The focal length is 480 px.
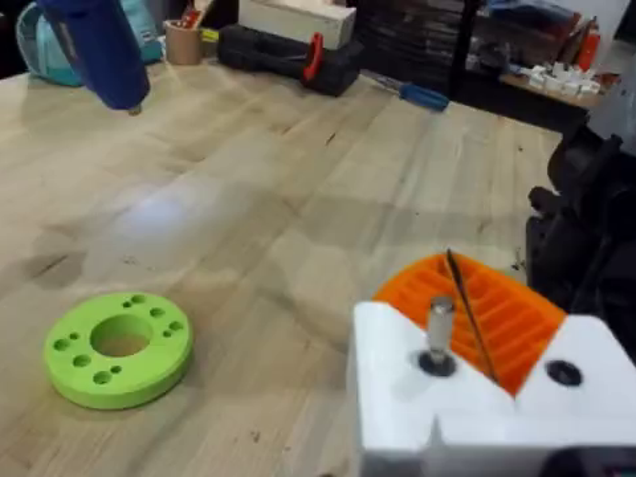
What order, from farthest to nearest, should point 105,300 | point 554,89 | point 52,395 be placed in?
point 554,89 → point 105,300 → point 52,395

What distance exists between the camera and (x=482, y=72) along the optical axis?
136.2 centimetres

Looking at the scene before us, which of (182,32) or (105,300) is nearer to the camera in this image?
(105,300)

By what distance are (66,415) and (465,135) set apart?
2.234ft

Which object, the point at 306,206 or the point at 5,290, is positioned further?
the point at 306,206

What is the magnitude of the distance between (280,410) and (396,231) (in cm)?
25.8

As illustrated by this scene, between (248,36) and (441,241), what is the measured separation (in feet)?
1.749

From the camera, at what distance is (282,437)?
0.305 metres

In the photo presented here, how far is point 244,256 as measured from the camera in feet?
1.456

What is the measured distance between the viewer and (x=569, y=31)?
4.548 ft

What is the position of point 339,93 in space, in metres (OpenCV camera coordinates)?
(0.038, -0.248, 0.829)

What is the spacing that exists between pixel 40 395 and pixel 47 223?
187 millimetres

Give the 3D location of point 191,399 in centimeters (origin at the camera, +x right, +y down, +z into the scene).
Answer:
(-8.2, 10.5, 31.6)

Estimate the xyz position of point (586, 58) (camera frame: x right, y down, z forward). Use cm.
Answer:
(84.4, -56.4, 149.8)

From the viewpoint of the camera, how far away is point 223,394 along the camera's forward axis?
32.4cm

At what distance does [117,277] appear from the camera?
1.296 feet

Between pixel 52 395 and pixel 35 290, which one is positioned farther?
pixel 35 290

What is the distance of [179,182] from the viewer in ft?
1.733

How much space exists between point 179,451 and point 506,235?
421 mm

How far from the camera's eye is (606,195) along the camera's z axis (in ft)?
1.329

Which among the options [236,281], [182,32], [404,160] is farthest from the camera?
[182,32]

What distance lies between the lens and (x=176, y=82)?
29.88 inches

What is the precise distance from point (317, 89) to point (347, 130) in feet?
0.504
